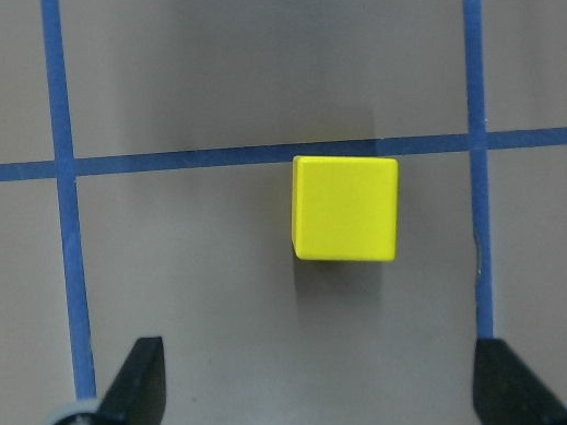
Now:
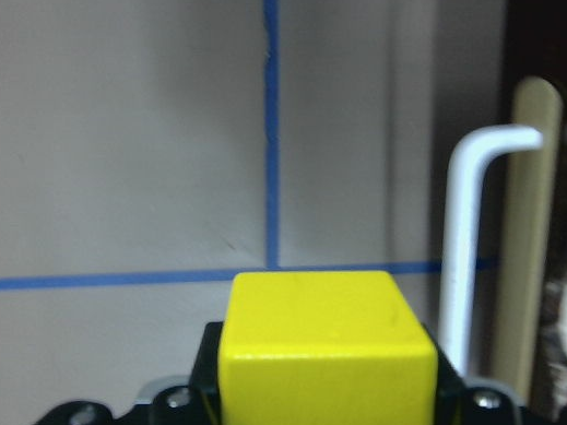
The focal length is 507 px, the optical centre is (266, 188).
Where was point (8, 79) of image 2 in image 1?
[189, 310]
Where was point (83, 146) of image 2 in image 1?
[268, 383]
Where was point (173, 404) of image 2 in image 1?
on the gripper
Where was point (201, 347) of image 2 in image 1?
on the gripper
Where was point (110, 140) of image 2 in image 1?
[300, 374]
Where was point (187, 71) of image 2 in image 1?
[389, 293]
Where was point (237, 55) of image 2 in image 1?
[446, 273]
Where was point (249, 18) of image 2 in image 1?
[460, 232]
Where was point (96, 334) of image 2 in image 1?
out of view
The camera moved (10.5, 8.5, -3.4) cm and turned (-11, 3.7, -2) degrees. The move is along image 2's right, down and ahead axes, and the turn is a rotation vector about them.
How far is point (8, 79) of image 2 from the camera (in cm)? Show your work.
Match in image 1: (189, 310)
Lens distortion: small
Without the rotation = (189, 310) rotated by (11, -3.7, 2) degrees = (155, 208)
Shift in x = 155 - 8 = 147 px
Pixels from centre = 155 - 266 = -111 px
Depth = (focal length × move right - pixels from centre × move ahead) / shift = (507 × 10.5 - (-111) × (-3.4)) / 147 = (5323.5 - 377.4) / 147 = 4946.1 / 147 = 33.6 cm
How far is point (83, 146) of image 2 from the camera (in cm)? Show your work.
Match in image 1: (268, 383)
Lens distortion: small
Without the rotation = (268, 383) rotated by (11, -3.7, 2) degrees = (231, 277)
Shift in x = 231 - 83 = 148 px
Pixels from centre = 231 - 266 = -35 px
Depth = (focal length × move right - pixels from centre × move ahead) / shift = (507 × 10.5 - (-35) × (-3.4)) / 148 = (5323.5 - 119) / 148 = 5204.5 / 148 = 35.2 cm
